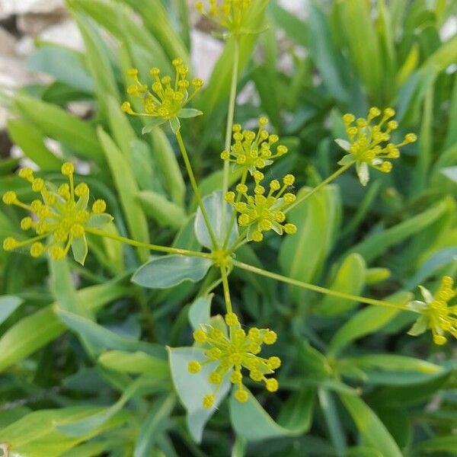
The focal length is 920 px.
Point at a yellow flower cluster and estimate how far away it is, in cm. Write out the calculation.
Location: (235, 357)
Endpoints: (196, 342), (277, 368)
Span in pixels = √((277 - 196)² + (368 - 342)²) = 85 px
Real span ≈ 1.7 cm
Distance from the camera = focal length × real span / span in pixels = 920 × 1.7 / 85 = 18.4 cm
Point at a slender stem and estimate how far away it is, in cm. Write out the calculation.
Location: (230, 116)
Endpoints: (224, 225), (236, 36)
Span in pixels = √((236 - 224)² + (225 - 36)²) = 189 px
Real span ≈ 4.3 cm
Distance from the camera = focal length × real span / span in pixels = 920 × 4.3 / 189 = 20.9 cm
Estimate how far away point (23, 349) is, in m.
0.245
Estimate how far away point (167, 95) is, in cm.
18.9
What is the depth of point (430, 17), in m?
0.294
